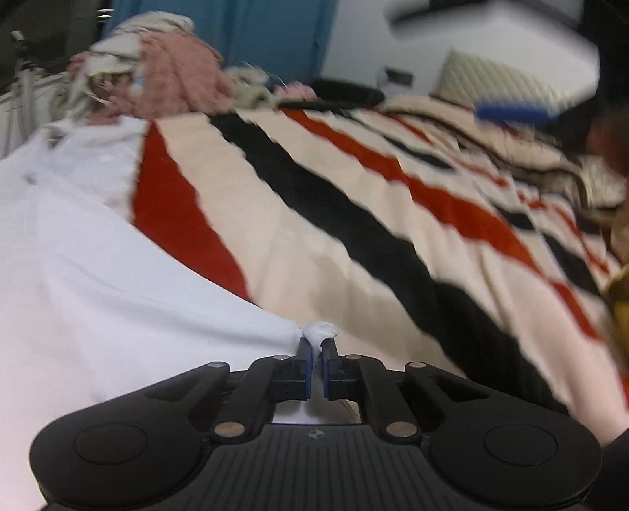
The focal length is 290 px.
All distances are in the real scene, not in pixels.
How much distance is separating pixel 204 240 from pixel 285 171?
0.232m

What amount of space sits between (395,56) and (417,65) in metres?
0.165

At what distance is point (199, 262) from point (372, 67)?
71.98 inches

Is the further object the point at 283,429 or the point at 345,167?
the point at 345,167

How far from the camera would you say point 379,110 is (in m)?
1.062

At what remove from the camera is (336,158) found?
1.731ft

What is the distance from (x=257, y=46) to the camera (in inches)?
55.30

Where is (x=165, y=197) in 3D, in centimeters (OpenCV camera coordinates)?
(-17.6, -8.9, 29.7)

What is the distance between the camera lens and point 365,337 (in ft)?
0.712

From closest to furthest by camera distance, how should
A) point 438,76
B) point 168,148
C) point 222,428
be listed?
point 222,428 < point 168,148 < point 438,76

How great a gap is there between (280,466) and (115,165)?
0.434 m

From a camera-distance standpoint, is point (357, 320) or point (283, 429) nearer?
point (283, 429)

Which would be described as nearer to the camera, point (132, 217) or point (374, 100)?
point (132, 217)

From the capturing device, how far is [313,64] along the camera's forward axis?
1.743 m

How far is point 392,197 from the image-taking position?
0.434 metres

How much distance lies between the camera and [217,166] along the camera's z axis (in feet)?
1.335

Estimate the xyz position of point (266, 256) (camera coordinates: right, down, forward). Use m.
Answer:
(-0.050, -0.018, 0.275)

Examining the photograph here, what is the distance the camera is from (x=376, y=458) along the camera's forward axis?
0.053 meters

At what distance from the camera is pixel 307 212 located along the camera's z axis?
1.184 feet

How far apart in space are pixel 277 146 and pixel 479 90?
3.643ft

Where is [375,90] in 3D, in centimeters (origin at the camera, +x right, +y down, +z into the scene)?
(33.2, -109.4, 147.7)

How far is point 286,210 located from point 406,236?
15.2 centimetres

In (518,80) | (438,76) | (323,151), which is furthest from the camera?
(438,76)
